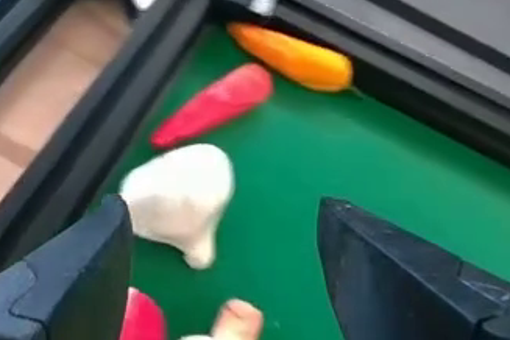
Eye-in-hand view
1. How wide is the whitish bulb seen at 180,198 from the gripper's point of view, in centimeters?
3.5
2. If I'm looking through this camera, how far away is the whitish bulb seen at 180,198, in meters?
0.161
